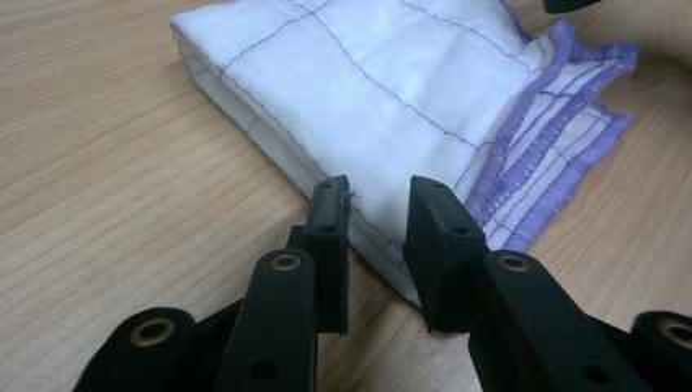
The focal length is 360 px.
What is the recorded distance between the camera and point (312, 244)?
7.2cm

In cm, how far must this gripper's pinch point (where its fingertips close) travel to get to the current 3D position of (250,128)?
5.7

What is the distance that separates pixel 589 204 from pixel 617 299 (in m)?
0.037

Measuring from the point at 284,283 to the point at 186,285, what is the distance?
54 millimetres

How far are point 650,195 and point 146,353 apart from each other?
182 millimetres

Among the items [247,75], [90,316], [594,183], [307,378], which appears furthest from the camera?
[594,183]

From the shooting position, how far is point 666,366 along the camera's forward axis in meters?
0.052

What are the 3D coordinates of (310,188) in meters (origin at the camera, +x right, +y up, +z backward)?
(-0.012, 0.003, -0.120)

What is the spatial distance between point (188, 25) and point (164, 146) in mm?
43

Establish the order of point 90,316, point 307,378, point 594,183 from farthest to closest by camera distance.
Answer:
1. point 594,183
2. point 90,316
3. point 307,378

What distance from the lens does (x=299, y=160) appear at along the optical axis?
0.111 metres

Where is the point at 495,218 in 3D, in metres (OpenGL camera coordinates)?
(0.050, -0.007, -0.117)

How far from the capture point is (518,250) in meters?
0.112

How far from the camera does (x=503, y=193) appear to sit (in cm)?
11.9

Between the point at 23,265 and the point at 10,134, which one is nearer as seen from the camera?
the point at 23,265

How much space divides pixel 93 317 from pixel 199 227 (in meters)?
0.036

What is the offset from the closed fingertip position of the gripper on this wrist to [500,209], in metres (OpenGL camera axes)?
(0.042, 0.003, -0.006)

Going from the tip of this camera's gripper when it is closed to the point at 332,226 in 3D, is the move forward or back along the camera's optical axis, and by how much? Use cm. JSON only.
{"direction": "back", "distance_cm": 4.0}

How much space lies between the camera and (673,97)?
0.600 ft

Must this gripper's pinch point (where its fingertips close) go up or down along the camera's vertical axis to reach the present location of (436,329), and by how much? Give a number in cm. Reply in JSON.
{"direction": "down", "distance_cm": 2.2}

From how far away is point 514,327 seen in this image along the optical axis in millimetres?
55

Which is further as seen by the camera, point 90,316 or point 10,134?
point 10,134

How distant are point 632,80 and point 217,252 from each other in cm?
22.1

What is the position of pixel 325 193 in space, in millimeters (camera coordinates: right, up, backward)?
(-5, 1, -86)

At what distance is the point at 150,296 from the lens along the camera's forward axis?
0.327ft

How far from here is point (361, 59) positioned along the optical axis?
129 mm

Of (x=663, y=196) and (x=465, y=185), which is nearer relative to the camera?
(x=465, y=185)
